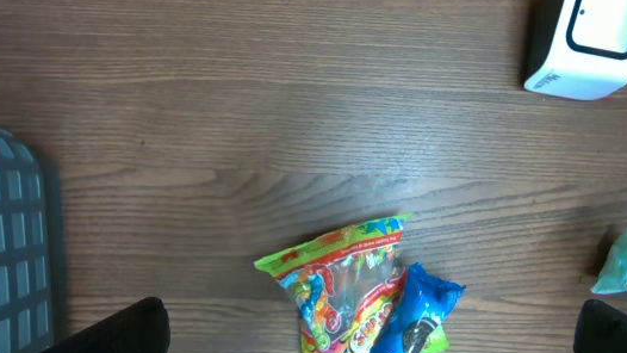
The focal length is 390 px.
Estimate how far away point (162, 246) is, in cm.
36.8
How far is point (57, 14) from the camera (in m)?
0.364
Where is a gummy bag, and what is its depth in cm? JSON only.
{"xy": [339, 272], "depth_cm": 32.9}
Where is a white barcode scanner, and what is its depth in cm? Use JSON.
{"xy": [601, 1], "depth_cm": 33.8}
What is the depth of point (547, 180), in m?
0.411
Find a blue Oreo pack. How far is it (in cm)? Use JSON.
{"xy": [432, 295], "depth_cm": 34.2}
